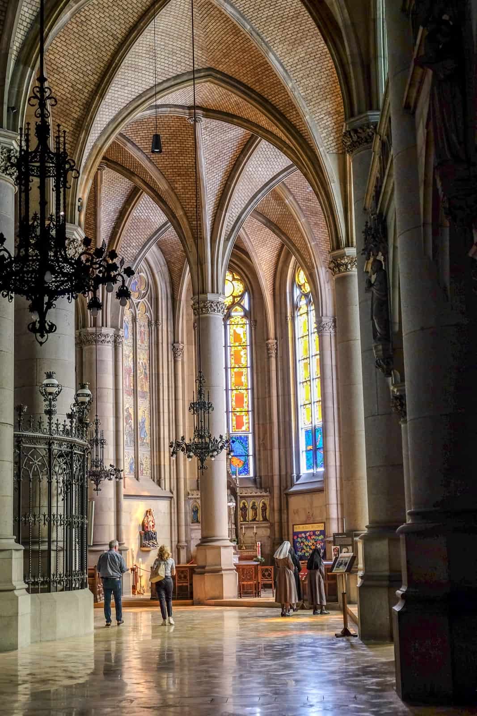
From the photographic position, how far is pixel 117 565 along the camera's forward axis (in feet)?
51.6

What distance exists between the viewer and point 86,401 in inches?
590

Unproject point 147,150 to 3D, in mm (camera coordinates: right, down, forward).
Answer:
(-2301, -5239, 23734)

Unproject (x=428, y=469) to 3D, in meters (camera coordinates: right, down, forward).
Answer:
(1.49, 0.87, 7.38)

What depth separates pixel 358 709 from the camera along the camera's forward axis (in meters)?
6.77

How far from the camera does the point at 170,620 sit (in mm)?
16109

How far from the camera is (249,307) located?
105ft

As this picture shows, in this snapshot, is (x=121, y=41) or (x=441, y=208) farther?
(x=121, y=41)

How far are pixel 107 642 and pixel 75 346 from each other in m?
16.1

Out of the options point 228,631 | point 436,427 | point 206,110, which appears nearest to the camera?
point 436,427

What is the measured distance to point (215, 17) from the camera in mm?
19391

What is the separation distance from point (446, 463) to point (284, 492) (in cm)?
2307

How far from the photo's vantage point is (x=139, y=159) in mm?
23734

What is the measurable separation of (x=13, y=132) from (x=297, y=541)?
18.7 meters

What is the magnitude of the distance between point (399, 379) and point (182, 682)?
4.42m

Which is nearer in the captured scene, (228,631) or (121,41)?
(228,631)

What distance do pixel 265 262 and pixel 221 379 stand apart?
8.66 m

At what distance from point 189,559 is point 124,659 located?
762 inches

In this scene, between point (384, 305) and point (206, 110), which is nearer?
point (384, 305)

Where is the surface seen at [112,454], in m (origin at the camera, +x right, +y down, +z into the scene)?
(-3.67, 2.81, 27.45)

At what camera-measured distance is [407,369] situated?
25.5 feet

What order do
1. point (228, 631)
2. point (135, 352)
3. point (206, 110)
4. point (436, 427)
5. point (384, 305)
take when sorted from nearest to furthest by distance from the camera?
point (436, 427) → point (384, 305) → point (228, 631) → point (206, 110) → point (135, 352)

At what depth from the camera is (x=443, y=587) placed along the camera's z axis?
23.3 ft
